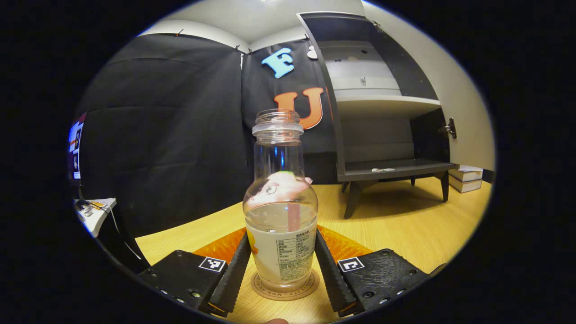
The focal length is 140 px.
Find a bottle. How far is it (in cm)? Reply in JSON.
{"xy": [281, 199], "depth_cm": 9.4}
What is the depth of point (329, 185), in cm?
65.3
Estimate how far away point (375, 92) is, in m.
0.443
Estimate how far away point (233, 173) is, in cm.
81.0
